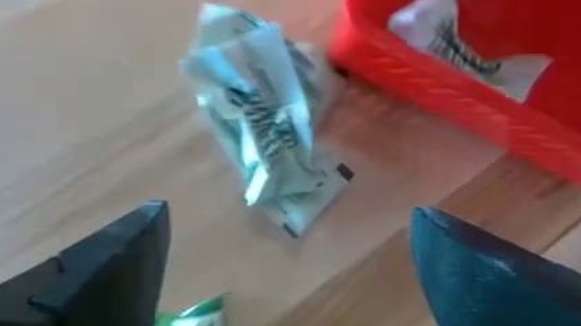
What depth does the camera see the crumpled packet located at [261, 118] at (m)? roughly 0.143 m
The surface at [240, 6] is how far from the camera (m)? roughly 0.157 m
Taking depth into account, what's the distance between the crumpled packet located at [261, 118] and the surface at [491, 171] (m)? roughly 0.101 m
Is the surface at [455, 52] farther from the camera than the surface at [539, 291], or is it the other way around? the surface at [455, 52]
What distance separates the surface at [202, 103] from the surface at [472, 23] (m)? roughly 0.114 m
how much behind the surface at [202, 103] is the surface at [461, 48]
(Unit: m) roughly 0.032 m
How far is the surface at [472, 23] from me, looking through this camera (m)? roughly 0.180 m
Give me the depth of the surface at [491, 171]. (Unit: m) roughly 0.185 m
